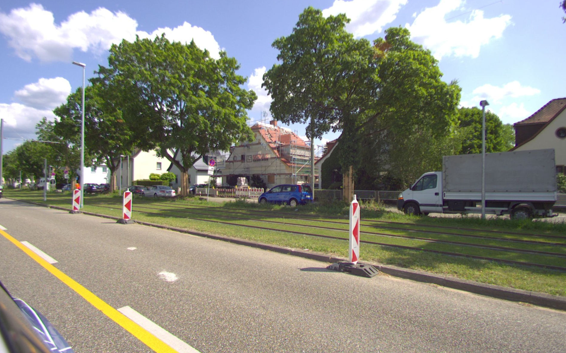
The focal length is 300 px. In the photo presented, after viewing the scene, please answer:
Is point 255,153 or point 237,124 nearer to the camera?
point 237,124

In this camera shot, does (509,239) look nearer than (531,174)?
Yes

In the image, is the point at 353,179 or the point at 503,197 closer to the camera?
the point at 503,197

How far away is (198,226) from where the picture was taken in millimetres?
10336

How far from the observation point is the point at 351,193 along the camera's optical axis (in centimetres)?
1654

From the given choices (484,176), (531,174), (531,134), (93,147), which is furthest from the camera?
(93,147)

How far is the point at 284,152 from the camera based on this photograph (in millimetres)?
39136

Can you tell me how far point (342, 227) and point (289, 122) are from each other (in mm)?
10272

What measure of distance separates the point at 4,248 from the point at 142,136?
22.0m

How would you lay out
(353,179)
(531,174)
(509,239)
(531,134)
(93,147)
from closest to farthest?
(509,239)
(531,174)
(353,179)
(531,134)
(93,147)

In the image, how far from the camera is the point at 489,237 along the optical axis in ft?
28.1

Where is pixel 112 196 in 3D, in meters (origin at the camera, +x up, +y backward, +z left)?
(-2.16, -33.46, 19.31)

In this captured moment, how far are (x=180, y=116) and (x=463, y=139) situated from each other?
25819 mm

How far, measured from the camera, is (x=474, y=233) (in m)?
9.46

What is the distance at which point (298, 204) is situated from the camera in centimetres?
1867

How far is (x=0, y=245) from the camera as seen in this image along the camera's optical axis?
7.00 m

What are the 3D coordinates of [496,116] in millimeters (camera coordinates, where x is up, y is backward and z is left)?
(7498, -38743, -27325)

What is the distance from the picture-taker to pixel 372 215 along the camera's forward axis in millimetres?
13692

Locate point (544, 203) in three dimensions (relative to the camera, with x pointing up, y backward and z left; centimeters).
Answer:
(-100, -1151, -991)

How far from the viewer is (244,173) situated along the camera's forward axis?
42027mm

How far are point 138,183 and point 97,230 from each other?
4525 cm

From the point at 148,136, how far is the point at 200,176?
969 inches

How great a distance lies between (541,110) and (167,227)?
96.2 ft
